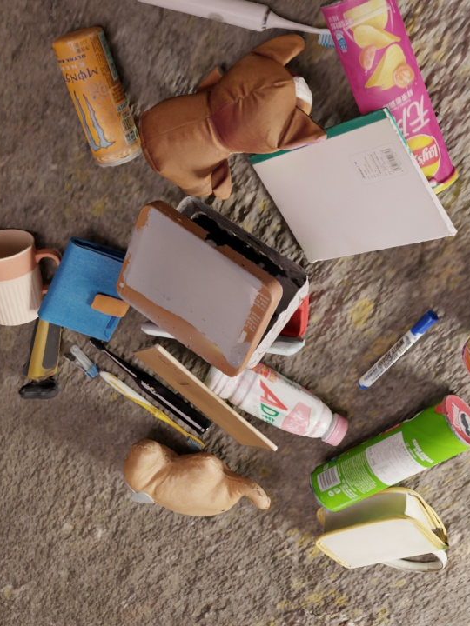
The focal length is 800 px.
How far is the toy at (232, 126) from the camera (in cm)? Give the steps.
Endpoints: (141, 145), (305, 44)
True span ≈ 20.2 cm
Span in the image = sqrt((305 - 141)^2 + (145 - 44)^2) = 193 px
Distance from the camera = focal length * true span / span in the image = 800 * 20.2 / 193 = 83.7 cm
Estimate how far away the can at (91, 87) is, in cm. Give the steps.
Endpoints: (76, 30), (123, 164)
True span ≈ 16.0 cm
Span in the image = sqrt((123 - 76)^2 + (164 - 30)^2) = 142 px
Distance from the camera = focal length * true span / span in the image = 800 * 16.0 / 142 = 90.1 cm
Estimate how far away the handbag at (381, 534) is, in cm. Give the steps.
Endpoints: (315, 541), (448, 545)
True span ≈ 19.2 cm
Span in the image = sqrt((448 - 315)^2 + (545 - 541)^2) = 133 px
Distance from the camera = focal length * true span / span in the image = 800 * 19.2 / 133 = 115.5 cm
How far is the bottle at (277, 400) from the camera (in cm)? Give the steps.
Endpoints: (211, 367), (346, 434)
True span ≈ 19.9 cm
Span in the image = sqrt((346 - 211)^2 + (434 - 367)^2) = 151 px
Distance from the camera = focal length * true span / span in the image = 800 * 19.9 / 151 = 105.4 cm
